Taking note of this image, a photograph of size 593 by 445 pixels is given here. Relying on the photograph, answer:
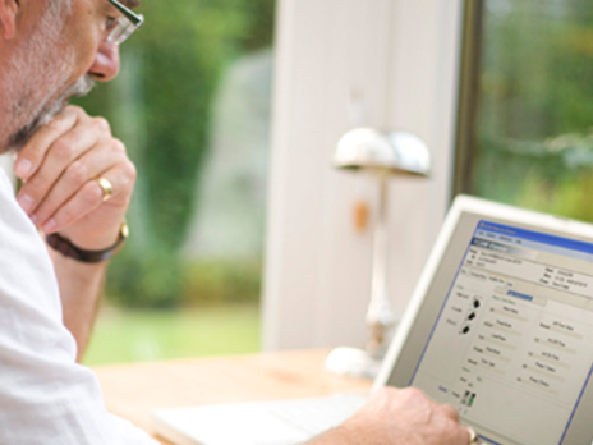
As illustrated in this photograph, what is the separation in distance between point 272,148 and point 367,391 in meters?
0.83

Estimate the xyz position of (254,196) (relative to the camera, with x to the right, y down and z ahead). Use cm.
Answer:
(-10, -6, 211)

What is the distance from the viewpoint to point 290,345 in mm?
2073

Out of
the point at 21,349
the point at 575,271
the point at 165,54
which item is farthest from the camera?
the point at 165,54

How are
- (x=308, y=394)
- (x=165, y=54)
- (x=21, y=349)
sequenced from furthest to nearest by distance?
(x=165, y=54) > (x=308, y=394) > (x=21, y=349)

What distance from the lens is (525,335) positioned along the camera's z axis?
1078 millimetres

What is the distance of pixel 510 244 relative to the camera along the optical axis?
1148mm

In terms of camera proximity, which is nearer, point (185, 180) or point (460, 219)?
point (460, 219)

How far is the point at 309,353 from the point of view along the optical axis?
173cm

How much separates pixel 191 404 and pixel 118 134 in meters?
0.79

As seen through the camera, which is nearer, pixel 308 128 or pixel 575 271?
pixel 575 271

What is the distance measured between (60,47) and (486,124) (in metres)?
1.30

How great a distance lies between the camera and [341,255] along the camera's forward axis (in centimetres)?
208

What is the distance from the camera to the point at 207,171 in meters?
2.05

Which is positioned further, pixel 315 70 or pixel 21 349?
pixel 315 70

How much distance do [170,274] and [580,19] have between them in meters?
1.01

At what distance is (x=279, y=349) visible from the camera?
2057mm

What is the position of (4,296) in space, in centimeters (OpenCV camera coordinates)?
(-20, 5, 59)

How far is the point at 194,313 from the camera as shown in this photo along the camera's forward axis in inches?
82.0

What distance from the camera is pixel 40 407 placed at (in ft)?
1.98

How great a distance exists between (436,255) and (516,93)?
818 millimetres

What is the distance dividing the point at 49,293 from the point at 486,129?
4.82 ft

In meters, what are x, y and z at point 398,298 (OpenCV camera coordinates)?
(0.23, 0.17, 2.05)
